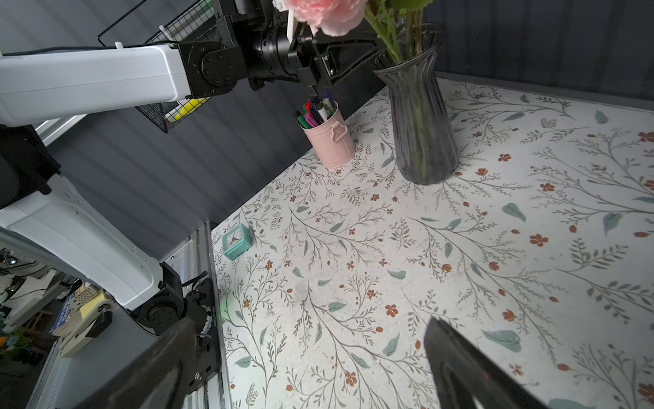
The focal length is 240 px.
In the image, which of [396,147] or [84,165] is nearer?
[396,147]

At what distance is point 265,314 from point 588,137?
0.561m

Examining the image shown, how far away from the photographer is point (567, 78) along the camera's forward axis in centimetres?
44.3

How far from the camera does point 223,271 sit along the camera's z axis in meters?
0.534

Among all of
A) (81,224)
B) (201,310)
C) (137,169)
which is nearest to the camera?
(81,224)

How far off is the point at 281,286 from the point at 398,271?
8.32 inches

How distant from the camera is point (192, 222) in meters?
0.679

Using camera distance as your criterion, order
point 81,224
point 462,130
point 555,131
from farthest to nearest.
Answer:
1. point 462,130
2. point 555,131
3. point 81,224

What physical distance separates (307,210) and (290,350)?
0.843 feet

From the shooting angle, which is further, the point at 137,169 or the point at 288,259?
the point at 137,169

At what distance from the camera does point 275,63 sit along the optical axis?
0.974 ft

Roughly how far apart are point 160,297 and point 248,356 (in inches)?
6.59

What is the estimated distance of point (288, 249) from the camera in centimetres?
49.0

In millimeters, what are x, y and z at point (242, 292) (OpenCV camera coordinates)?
(-171, 164, 474)

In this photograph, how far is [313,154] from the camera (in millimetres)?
657

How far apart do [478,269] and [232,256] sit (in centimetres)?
46.7

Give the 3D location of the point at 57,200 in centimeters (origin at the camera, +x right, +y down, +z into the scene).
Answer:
(-31.4, -0.5, 25.8)

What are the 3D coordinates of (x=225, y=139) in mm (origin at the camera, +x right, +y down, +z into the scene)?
(-273, -161, 616)

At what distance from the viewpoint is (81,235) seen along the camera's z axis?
28.4 centimetres

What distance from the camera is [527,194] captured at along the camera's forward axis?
35.3 centimetres

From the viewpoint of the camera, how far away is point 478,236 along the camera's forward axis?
0.348 m

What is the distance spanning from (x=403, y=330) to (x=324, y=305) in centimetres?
12.3

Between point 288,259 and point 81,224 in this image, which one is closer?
point 81,224
